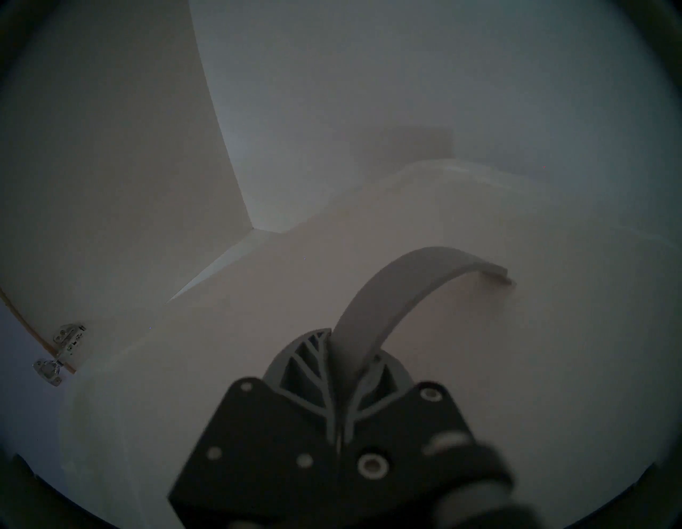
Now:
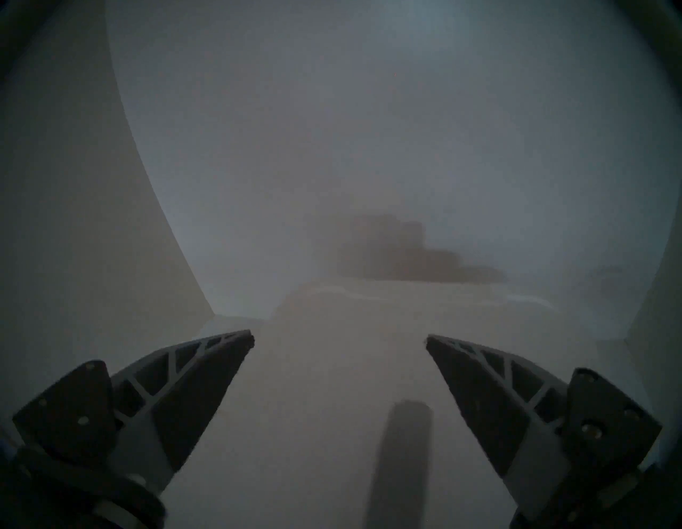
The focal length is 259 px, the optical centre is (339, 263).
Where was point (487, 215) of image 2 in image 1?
[543, 145]
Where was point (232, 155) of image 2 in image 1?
[293, 56]
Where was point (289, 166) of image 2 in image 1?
[349, 69]
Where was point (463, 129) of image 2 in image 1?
[527, 52]
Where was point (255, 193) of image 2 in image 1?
[311, 97]
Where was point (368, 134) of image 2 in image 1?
[435, 43]
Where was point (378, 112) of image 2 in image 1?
[446, 23]
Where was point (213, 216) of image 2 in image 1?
[265, 121]
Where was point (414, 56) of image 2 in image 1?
out of view
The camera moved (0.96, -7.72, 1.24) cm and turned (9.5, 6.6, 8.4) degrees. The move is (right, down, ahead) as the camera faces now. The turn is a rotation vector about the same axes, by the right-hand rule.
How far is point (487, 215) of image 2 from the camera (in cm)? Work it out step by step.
Same point in image 1: (543, 145)
Lens distortion: too large to triangulate
Depth ≈ 36.2 cm
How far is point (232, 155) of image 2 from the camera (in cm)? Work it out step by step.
Same point in image 1: (293, 56)
Lens distortion: too large to triangulate
Depth ≈ 40.4 cm
